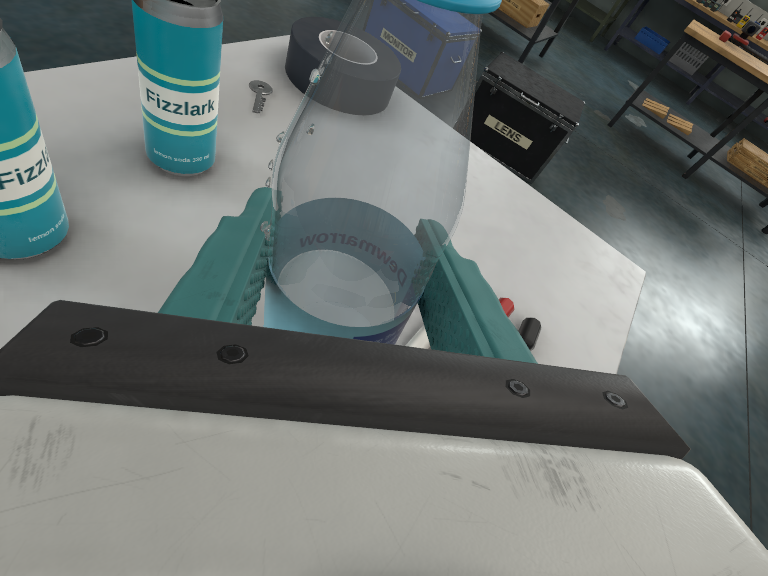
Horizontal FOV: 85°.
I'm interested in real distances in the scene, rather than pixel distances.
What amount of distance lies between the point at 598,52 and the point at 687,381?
17.078ft

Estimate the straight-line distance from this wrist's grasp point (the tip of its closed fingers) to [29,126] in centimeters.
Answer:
19.7

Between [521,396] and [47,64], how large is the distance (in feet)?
8.095

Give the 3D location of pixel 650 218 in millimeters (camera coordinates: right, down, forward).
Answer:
(1928, -503, 3010)

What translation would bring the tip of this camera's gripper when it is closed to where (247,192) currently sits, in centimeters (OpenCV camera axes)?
(-11.4, -6.5, 21.3)

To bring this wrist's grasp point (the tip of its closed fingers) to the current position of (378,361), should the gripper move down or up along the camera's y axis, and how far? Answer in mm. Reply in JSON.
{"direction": "down", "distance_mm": 39}

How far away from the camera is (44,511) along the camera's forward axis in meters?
0.041

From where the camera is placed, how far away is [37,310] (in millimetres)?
269

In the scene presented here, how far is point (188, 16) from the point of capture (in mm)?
278

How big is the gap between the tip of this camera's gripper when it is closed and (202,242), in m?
0.210

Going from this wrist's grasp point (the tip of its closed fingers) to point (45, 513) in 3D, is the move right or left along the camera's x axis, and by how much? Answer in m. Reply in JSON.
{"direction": "left", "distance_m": 0.017}

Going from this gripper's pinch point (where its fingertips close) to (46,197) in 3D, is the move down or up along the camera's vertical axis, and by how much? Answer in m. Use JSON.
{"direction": "up", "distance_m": 0.032}

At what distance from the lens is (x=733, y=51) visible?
3.305 metres

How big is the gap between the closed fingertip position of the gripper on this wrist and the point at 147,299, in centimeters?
19.6

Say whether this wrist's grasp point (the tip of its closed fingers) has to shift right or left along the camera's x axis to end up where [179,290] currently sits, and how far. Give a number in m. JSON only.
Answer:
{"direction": "left", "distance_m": 0.031}

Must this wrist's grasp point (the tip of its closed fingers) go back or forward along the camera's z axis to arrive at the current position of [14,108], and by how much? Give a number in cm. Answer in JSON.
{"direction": "forward", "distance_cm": 3.3}

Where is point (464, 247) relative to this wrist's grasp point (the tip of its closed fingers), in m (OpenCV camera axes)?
(0.105, -0.020, 0.280)

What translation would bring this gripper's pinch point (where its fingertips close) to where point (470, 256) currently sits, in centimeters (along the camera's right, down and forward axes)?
(11.1, -0.9, 27.4)

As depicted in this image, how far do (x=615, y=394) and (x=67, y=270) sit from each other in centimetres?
34.1

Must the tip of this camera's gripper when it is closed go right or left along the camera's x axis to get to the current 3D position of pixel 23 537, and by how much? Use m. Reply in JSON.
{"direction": "left", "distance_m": 0.018}
